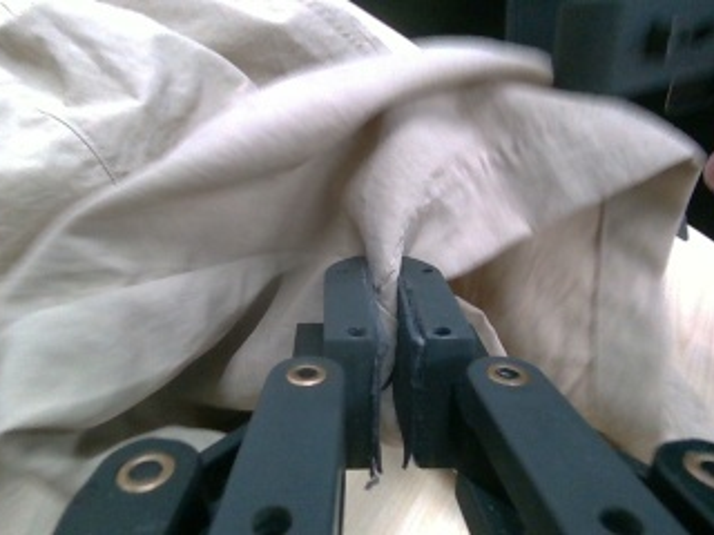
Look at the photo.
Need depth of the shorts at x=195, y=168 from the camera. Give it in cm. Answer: Estimated at 11cm.
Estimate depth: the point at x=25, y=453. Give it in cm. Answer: 9cm, roughly.
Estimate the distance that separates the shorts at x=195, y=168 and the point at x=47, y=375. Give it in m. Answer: 0.06m
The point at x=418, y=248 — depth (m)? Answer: I'd say 0.12m.
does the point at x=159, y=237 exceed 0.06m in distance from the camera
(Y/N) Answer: Y
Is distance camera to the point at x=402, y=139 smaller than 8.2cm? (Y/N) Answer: N
